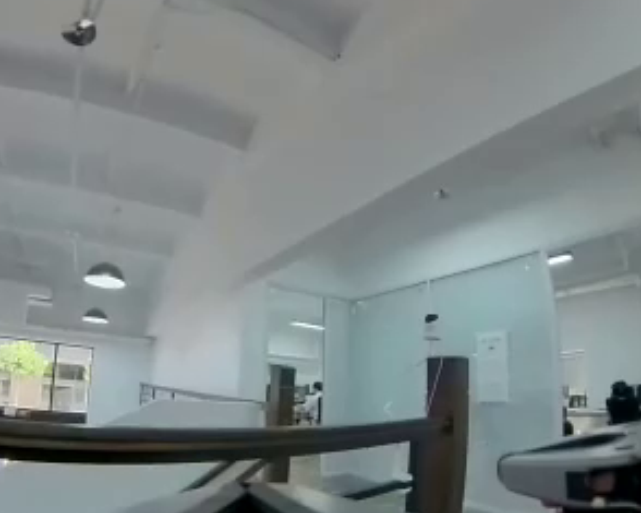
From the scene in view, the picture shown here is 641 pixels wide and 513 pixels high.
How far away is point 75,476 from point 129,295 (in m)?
4.762

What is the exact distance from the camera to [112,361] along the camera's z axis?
500.9cm

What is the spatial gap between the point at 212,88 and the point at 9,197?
141.25 inches

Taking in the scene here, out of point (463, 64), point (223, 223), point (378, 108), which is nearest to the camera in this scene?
point (463, 64)

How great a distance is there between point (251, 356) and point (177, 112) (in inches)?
111.83

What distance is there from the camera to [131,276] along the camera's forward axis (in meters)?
5.961

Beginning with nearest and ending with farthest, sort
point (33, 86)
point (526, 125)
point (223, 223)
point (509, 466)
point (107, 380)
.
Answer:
point (509, 466) < point (526, 125) < point (33, 86) < point (223, 223) < point (107, 380)

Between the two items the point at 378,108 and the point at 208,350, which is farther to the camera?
the point at 208,350

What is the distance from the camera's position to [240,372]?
3.391 m

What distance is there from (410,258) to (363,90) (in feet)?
7.614

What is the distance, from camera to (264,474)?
222.6 centimetres

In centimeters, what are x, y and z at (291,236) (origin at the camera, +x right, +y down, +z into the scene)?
(-22.6, -15.7, 261.7)

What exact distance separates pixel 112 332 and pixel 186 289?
2.087 meters

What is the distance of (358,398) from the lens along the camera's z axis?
14.005ft

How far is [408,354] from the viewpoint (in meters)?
3.928

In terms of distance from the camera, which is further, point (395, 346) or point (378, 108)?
point (395, 346)

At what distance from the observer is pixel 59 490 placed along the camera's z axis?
128.5 cm

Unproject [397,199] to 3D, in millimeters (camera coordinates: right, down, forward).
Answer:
(454, -334, 1991)

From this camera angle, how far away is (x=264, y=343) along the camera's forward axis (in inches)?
145.91

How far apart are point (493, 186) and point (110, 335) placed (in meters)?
6.338

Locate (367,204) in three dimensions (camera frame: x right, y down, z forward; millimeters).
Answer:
(281, -313, 2030)

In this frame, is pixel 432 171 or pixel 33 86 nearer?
pixel 432 171

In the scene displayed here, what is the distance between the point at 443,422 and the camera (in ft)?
4.269
